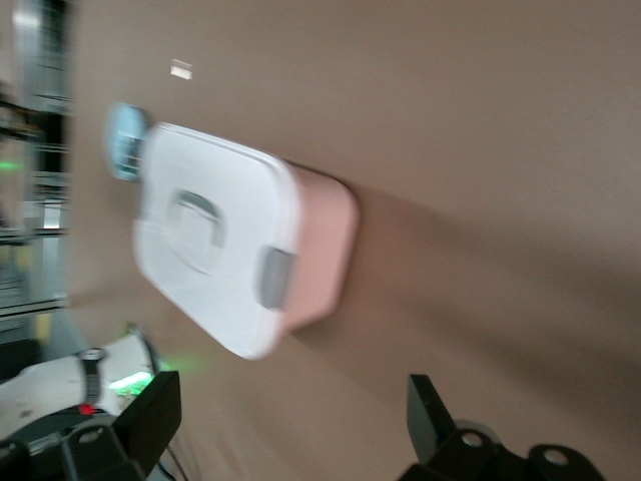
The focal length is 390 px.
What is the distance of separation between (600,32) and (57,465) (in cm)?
45.8

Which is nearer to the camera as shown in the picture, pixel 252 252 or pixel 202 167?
pixel 252 252

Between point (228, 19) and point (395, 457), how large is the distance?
2.454 ft

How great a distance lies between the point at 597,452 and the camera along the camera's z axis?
1.155ft

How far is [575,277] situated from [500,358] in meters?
0.113

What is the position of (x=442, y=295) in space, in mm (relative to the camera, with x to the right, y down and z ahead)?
(137, 61, 445)

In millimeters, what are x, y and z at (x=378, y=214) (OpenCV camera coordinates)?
(70, -35, 497)

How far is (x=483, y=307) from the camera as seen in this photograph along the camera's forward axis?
0.415 m

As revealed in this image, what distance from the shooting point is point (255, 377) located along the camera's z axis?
26.96 inches

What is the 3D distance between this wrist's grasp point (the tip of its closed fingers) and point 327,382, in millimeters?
433

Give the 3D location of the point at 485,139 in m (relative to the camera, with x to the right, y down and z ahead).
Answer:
(0.170, -0.107, 0.404)

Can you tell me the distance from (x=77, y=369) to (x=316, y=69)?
78.7cm

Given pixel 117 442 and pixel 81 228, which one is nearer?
pixel 117 442

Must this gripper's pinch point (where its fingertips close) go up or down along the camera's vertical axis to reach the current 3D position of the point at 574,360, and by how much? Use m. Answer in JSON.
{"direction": "down", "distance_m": 0.051}

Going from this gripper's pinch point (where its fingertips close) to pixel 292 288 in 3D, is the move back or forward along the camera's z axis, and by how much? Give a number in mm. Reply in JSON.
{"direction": "forward", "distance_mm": 274}

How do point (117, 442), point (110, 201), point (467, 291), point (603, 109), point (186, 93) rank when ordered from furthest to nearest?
point (110, 201) → point (186, 93) → point (467, 291) → point (603, 109) → point (117, 442)

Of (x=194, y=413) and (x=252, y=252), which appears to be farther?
(x=194, y=413)

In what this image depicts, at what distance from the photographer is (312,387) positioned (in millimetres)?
591

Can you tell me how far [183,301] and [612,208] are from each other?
0.486 meters

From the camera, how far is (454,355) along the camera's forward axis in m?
0.439

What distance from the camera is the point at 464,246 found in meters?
0.426

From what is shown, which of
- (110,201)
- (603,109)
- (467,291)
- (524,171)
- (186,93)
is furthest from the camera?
(110,201)

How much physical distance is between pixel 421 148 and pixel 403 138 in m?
0.028

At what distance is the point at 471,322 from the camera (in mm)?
425

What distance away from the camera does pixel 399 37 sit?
0.464 m

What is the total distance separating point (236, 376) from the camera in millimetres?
725

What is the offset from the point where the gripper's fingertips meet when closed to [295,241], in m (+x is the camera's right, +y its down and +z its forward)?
(-0.017, -0.061, 0.234)
